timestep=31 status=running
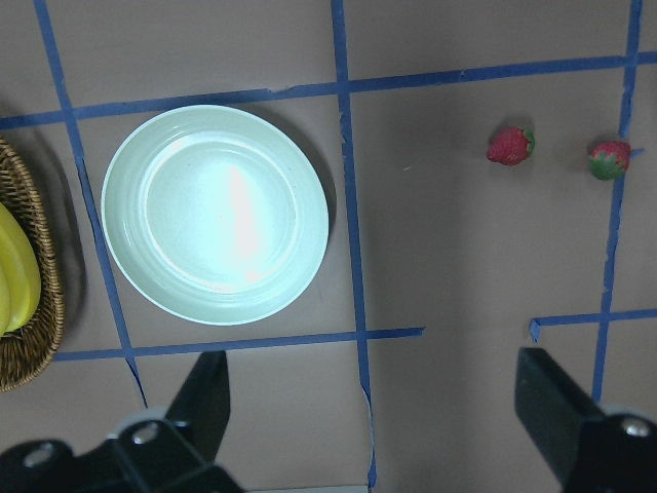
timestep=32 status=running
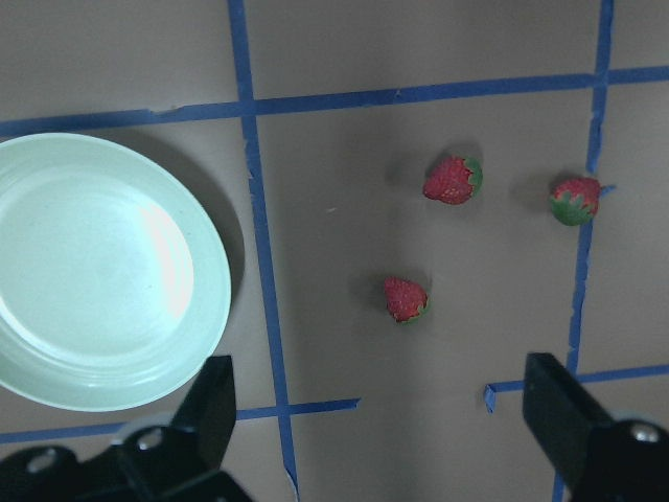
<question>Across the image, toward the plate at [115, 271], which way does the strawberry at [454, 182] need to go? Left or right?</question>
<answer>left</answer>
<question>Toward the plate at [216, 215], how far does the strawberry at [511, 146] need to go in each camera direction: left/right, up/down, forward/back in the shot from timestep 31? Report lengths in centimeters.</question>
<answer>left: 25.0, down: 5.3 and forward: 4.8</answer>
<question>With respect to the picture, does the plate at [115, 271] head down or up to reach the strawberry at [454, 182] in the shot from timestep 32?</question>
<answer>up</answer>
